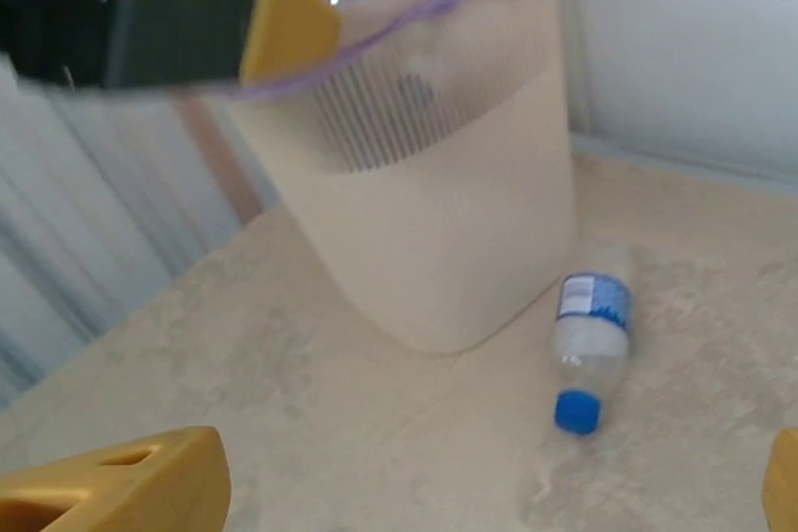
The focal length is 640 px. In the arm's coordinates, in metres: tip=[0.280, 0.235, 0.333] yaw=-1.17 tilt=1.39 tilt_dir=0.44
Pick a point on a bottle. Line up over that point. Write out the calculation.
Bottle: at (594, 312)
Spot straight below the gripper: below the picture
Gap right in the picture: about 0.016 m
Gap up in the picture: about 0.280 m
Picture right, in the arm's axes = (cos(yaw), sin(yaw)) = (cos(-1.17), sin(-1.17)) = (0.390, -0.921)
Picture up, in the arm's axes = (-sin(yaw), cos(yaw)) = (0.921, 0.390)
Move = gap right * picture right + gap up * picture up = 0.016 * (0.390, -0.921) + 0.280 * (0.921, 0.390) = (0.264, 0.094) m
New position = tip + move = (0.280, 0.235) + (0.264, 0.094) = (0.544, 0.329) m
Length of the move = sqrt(0.264^2 + 0.094^2) = 0.280 m
Lined up before moving (within 0.02 m)? 0.280 >= 0.02, so no
